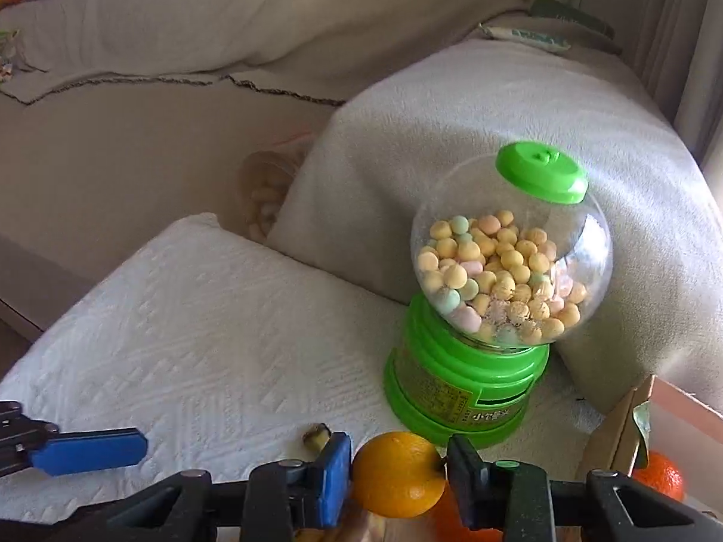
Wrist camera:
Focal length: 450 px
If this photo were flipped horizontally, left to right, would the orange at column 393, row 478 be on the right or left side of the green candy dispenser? Right.
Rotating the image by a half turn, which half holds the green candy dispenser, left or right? Left.
